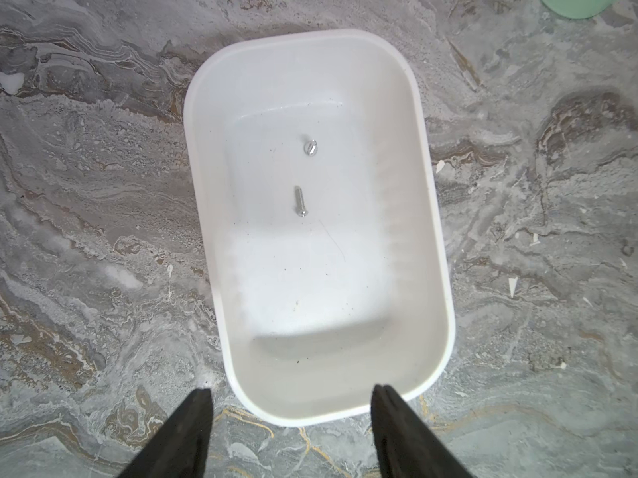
How far into the scene is the point at column 289, row 167, counting from the camera?
[A] 6.2 inches
[B] 4.1 inches
[C] 9.3 inches
[D] 2.7 inches
C

Guess how far the point at column 394, row 378 is from the lens.
[A] 8.1 inches
[B] 15.0 inches
A

From where this photo was taken, how far away is the point at column 71, row 60?
[A] 16.0 inches
[B] 8.2 inches
B

So how far away from us is the point at column 176, row 113 in this picture?
[A] 8.8 inches
[B] 5.4 inches
[C] 2.1 inches
[D] 3.4 inches
A

